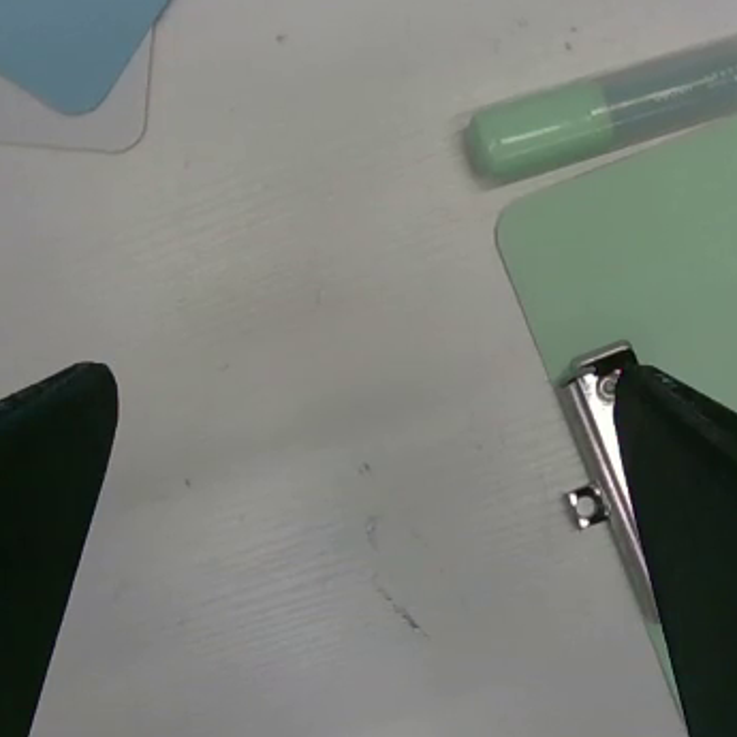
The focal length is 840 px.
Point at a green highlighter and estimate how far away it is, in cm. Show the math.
Location: (547, 131)
Edge pixels: (625, 69), (645, 139)
Span in pixels = √((645 − 625)² + (139 − 69)²) = 73 px
Actual span ≈ 2.5 cm
Depth = focal length × actual span / span in pixels = 840 × 2.5 / 73 = 28.8 cm
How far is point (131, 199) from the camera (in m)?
0.290
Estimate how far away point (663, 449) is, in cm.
12.4
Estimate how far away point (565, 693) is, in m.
0.286
